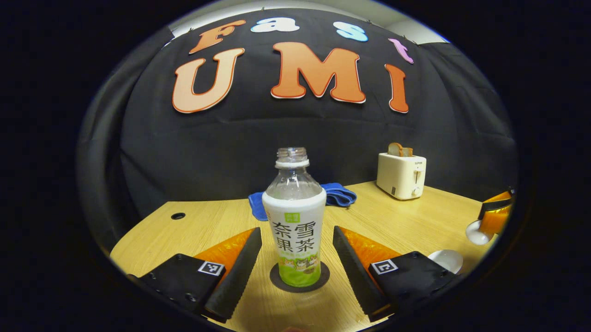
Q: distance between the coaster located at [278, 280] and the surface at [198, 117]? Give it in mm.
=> It's about 532 mm.
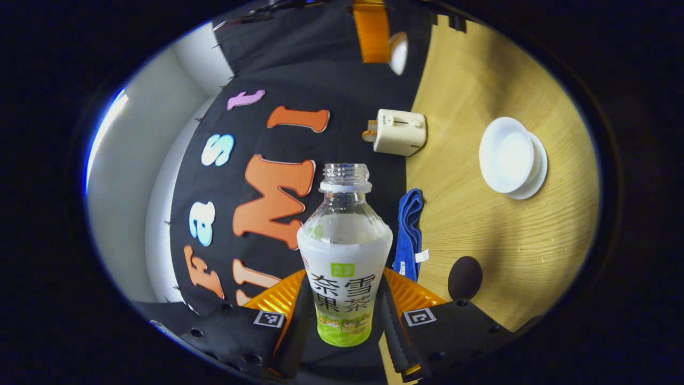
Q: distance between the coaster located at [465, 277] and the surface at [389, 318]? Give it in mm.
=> It's about 211 mm.
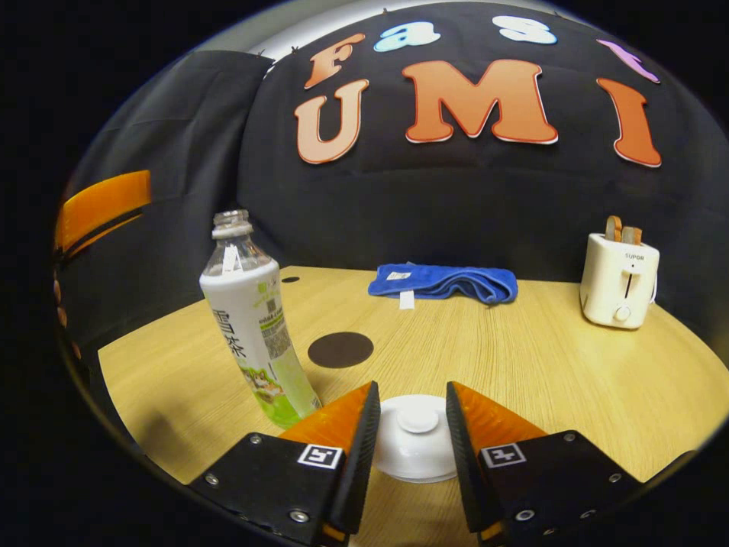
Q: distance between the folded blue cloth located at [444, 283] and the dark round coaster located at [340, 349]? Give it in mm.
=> It's about 260 mm.
